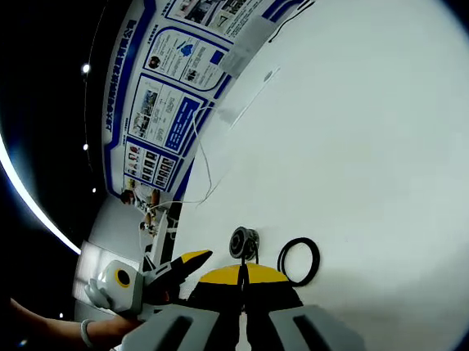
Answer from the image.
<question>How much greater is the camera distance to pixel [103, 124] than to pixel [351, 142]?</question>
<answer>2.24 meters.</answer>
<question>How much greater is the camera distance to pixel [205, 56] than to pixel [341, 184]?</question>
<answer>1.59 meters.</answer>
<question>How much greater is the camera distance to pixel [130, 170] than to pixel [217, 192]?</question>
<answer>2.76 meters.</answer>
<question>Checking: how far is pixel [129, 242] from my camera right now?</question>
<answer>3.56 meters.</answer>
